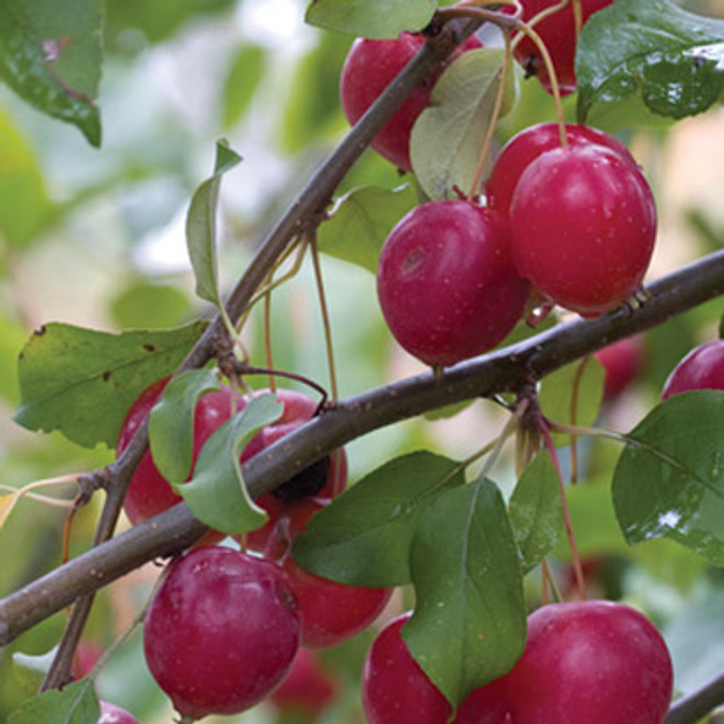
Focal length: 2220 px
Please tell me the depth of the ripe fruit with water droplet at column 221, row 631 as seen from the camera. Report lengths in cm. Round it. ~40 cm
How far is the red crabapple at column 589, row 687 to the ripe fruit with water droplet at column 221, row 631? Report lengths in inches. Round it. ~3 in
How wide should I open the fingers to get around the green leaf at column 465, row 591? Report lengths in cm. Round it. ~2 cm
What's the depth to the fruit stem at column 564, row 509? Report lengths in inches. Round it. ~16 in
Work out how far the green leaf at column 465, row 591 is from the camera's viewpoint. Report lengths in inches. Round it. ~15 in
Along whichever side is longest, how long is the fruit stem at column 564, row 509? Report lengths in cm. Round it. ~3 cm
